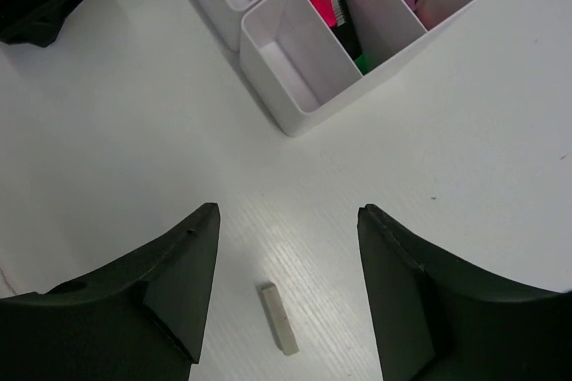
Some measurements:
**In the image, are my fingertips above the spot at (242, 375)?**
Yes.

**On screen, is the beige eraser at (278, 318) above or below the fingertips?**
Below.

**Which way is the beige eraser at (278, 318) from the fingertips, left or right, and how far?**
0.011 m to the left.

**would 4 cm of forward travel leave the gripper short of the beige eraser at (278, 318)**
No

